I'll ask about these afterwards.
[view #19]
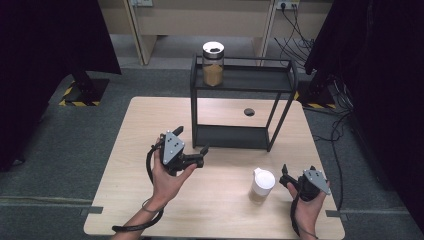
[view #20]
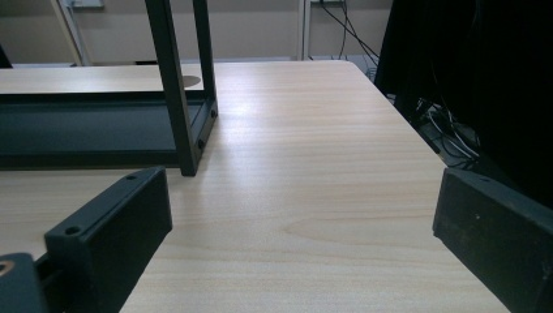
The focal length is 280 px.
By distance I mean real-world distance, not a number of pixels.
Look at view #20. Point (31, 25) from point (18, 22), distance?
approx. 4.6 centimeters
